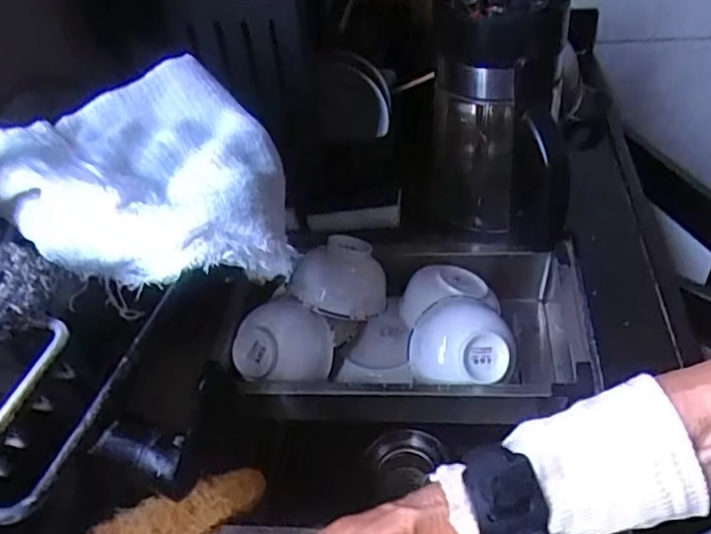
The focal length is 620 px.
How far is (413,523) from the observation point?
0.989 ft

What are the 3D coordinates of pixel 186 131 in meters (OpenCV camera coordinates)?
(-0.104, -0.084, 0.393)

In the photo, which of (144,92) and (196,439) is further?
(196,439)

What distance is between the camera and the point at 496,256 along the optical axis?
0.707 meters

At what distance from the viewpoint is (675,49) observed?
3.567 ft

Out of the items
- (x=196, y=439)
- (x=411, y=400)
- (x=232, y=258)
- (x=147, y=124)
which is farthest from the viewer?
(x=196, y=439)

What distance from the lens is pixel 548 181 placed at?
0.729 meters

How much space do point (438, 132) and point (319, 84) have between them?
0.732ft

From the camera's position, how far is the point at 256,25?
0.557 metres

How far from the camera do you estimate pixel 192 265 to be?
1.128 ft

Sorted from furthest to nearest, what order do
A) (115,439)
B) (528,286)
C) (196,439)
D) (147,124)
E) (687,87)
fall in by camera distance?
(687,87)
(528,286)
(196,439)
(115,439)
(147,124)

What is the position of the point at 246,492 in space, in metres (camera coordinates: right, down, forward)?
(-0.091, 0.188, 0.522)

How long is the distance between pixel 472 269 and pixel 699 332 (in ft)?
1.016

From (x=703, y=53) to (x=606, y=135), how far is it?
0.367 meters

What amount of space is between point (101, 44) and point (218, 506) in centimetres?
43.4

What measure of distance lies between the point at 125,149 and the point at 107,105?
0.133 ft

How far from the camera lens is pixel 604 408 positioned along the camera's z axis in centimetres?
33.5

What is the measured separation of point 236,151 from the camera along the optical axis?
381 millimetres

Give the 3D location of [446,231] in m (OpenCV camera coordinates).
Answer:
(0.112, -0.043, 0.749)

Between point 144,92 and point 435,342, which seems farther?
point 435,342

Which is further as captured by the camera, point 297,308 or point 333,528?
point 297,308

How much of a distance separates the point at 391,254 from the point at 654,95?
0.743m

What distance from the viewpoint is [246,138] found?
39.1cm
